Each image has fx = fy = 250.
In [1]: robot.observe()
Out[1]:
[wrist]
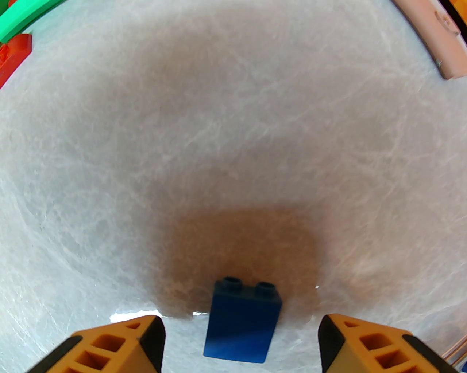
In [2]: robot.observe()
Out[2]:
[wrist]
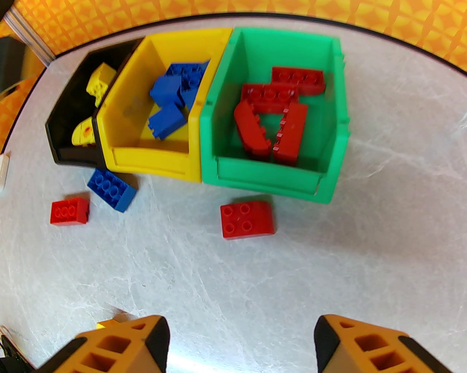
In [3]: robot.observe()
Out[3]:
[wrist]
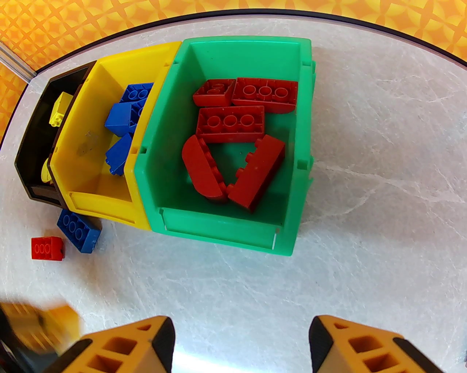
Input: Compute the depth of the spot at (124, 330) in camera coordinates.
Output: 0.068 meters.
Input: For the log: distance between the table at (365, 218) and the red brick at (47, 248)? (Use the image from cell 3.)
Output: 0.377 meters.
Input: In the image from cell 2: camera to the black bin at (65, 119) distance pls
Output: 0.273 meters.
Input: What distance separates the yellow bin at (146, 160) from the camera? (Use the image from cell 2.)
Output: 0.236 meters.
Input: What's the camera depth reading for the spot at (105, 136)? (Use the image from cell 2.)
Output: 0.228 meters.
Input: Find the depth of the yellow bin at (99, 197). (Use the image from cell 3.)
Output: 0.209 meters.
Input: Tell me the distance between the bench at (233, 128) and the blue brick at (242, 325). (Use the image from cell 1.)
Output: 0.092 meters.
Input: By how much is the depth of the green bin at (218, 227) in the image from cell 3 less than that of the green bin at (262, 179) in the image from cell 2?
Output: 0.029 meters.
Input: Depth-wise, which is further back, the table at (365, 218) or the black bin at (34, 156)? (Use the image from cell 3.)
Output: The black bin.
